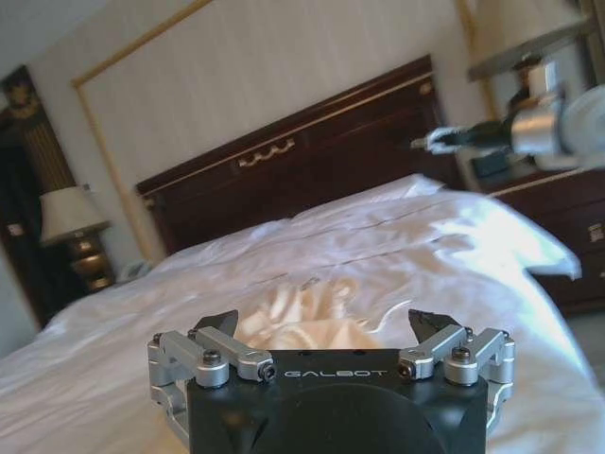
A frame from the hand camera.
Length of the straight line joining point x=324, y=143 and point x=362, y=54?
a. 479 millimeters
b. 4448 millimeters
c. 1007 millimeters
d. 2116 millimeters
a. 479 millimeters
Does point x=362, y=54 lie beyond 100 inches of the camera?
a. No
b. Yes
a. No
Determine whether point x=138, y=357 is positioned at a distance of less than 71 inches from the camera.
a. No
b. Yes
b. Yes
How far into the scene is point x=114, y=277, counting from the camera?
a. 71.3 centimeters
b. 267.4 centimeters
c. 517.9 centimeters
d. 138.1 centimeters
b. 267.4 centimeters
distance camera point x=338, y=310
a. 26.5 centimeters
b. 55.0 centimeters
b. 55.0 centimeters
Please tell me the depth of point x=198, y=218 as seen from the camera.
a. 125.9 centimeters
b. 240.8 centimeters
b. 240.8 centimeters
